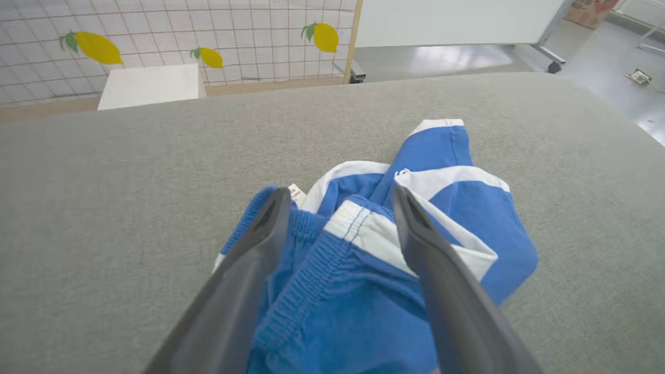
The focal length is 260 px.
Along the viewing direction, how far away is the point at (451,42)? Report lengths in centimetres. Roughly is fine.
113 centimetres.
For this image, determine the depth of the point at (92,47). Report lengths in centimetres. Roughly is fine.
58 centimetres.
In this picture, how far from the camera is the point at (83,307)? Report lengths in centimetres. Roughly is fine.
15 centimetres.
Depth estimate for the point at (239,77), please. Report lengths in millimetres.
770 millimetres.
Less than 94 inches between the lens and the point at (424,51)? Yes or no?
Yes.
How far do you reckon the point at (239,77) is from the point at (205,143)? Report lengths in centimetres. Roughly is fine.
62 centimetres.
